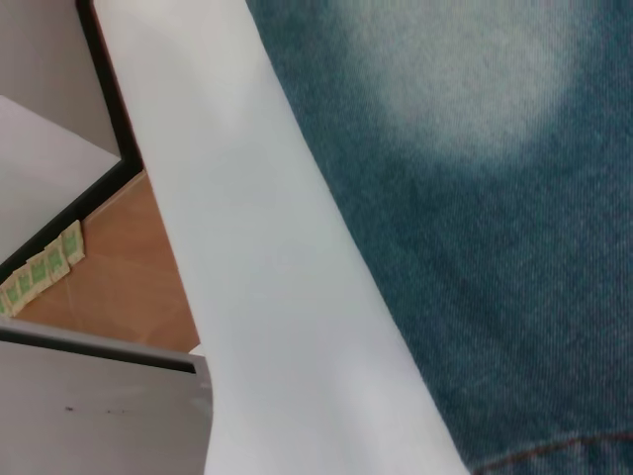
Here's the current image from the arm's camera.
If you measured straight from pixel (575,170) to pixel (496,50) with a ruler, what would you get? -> About 6.3cm.
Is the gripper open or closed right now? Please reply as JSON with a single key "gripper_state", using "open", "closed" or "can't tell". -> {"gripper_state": "can't tell"}
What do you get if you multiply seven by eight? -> Seven times eight is fifty-six.
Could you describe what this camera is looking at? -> Blue denim-like fabric with a faded pale patch fills the right side, next to a broad, smooth white surface running diagonally down the picture. On the left there is an orange-brown floor, pale surfaces with dark edges, and a row of small green and cream pieces.
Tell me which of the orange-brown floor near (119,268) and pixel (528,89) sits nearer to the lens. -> Pixel (528,89).
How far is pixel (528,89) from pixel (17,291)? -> About 158.7cm.
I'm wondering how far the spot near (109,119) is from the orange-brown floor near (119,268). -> About 38.8cm.
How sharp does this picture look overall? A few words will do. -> Somewhat soft and slightly blurry
